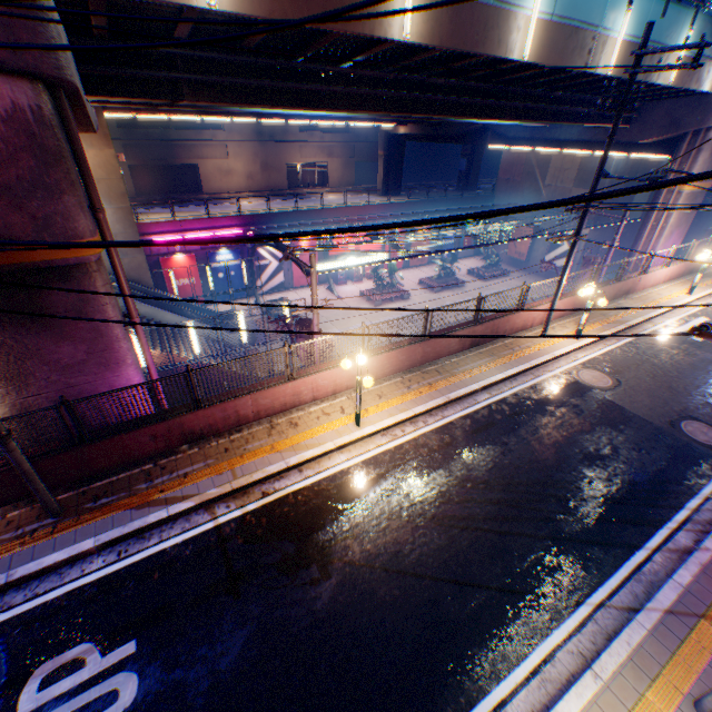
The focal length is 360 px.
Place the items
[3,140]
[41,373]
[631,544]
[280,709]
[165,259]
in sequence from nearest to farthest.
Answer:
1. [280,709]
2. [3,140]
3. [631,544]
4. [41,373]
5. [165,259]

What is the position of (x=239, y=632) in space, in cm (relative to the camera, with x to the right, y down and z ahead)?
(-203, 483, 622)

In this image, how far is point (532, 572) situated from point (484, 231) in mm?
42355

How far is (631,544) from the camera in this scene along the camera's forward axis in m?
7.73

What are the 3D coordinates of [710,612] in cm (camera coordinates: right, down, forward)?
(643, 466, 646)

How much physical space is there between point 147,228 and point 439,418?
26.2 meters

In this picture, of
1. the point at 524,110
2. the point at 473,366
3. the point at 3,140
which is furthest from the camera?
the point at 524,110

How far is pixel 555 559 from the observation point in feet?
24.4

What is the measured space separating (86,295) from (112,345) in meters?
1.38

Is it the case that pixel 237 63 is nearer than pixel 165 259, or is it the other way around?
pixel 237 63

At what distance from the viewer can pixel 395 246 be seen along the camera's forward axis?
23.9m

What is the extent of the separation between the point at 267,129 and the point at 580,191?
121 ft

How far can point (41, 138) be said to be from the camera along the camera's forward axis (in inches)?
262

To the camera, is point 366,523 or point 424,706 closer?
point 424,706

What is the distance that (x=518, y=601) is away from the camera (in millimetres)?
6738

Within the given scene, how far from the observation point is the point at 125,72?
31.0 feet

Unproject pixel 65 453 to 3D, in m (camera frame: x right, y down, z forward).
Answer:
(-6.53, 2.19, 7.99)

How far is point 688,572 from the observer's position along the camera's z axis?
23.2 ft

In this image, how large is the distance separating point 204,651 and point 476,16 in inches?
657

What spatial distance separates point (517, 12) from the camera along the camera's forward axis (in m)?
11.0

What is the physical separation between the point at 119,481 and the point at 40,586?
7.48 ft

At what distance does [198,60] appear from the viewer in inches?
408

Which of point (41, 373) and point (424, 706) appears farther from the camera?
point (41, 373)
